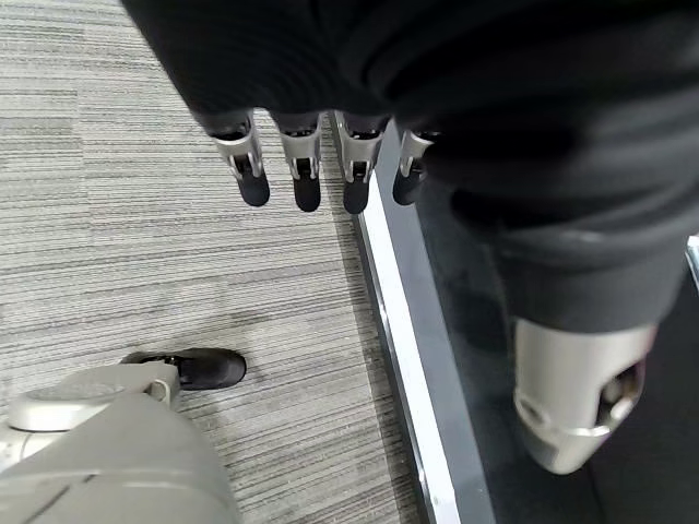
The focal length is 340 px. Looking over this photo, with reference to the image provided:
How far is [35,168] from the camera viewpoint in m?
0.567

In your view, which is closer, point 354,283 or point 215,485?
point 215,485

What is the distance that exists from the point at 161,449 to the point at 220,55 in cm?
19.7

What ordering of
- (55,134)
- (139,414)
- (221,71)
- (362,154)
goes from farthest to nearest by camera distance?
(55,134) → (139,414) → (362,154) → (221,71)

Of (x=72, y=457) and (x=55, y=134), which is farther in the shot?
(x=55, y=134)

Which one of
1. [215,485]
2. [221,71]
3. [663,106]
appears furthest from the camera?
[215,485]

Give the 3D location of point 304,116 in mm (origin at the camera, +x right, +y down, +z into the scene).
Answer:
(-14, -44, 92)

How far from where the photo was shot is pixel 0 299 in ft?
1.701

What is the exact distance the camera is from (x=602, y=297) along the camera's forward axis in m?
0.047

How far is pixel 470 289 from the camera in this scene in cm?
63.8

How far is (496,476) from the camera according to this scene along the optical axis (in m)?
0.585

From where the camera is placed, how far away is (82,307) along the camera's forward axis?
555 mm

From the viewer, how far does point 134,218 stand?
606mm

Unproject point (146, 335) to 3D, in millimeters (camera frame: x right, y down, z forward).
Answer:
(-354, 93, 579)

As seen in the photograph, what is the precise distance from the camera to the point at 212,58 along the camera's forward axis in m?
0.063

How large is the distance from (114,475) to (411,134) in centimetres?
18.6

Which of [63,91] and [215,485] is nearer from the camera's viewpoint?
[215,485]

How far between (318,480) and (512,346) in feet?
2.223

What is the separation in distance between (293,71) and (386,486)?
759 millimetres

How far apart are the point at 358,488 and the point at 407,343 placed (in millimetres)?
317

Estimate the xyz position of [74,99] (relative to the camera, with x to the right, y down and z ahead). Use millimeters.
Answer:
(-502, -323, 607)

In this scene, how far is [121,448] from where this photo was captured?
17.9 centimetres

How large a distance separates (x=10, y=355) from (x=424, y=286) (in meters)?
0.655
